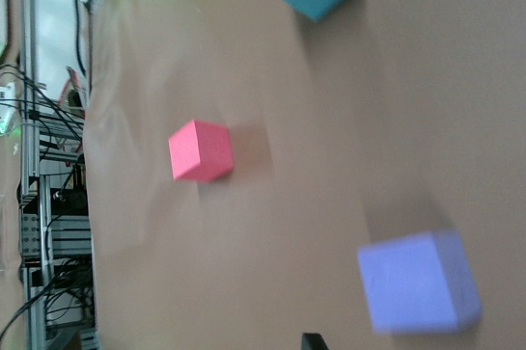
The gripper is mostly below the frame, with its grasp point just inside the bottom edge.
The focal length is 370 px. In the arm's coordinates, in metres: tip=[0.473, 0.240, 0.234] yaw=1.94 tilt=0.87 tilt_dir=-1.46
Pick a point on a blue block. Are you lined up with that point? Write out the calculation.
Blue block: pixel (420, 285)
Going straight down, the gripper lands at: (378, 293)
Error right in the image ≈ 0.031 m
Error up in the image ≈ 0.008 m
Image right, in the arm's axes = (cos(yaw), sin(yaw)) = (cos(1.94), sin(1.94)) = (-0.361, 0.933)
Image up, in the arm's axes = (-sin(yaw), cos(yaw)) = (-0.933, -0.361)
Move = error right · image right + error up · image up = 0.031 · (-0.361, 0.933) + 0.008 · (-0.933, -0.361) = (-0.019, 0.026) m
Target = tip + move = (0.473, 0.240) + (-0.019, 0.026) = (0.454, 0.266) m
Distance to move = √((-0.019)² + 0.026²) = 0.032 m
Lined up (within 0.02 m)? 0.032 ≥ 0.02, so no
